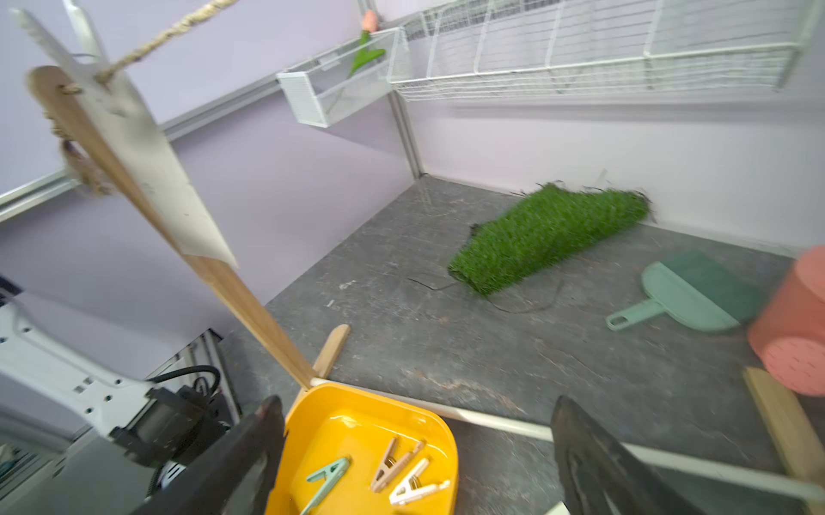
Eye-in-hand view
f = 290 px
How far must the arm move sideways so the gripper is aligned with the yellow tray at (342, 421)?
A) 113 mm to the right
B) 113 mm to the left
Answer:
B
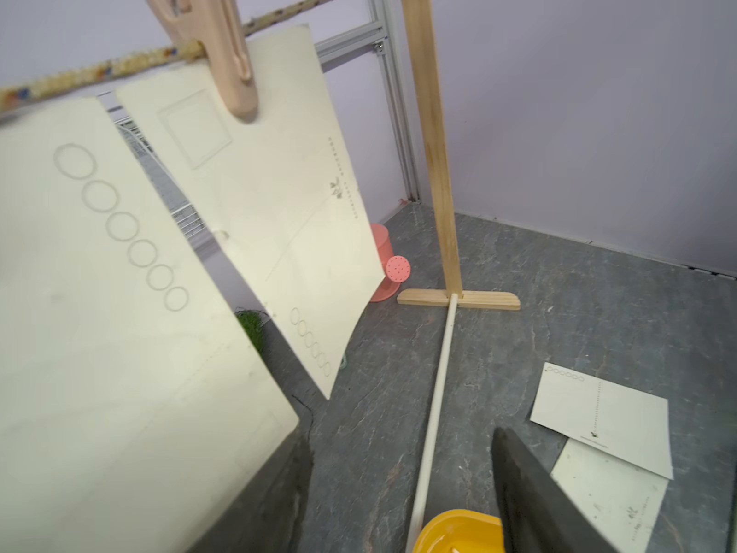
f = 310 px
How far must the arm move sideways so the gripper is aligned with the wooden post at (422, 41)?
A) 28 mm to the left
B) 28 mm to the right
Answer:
B
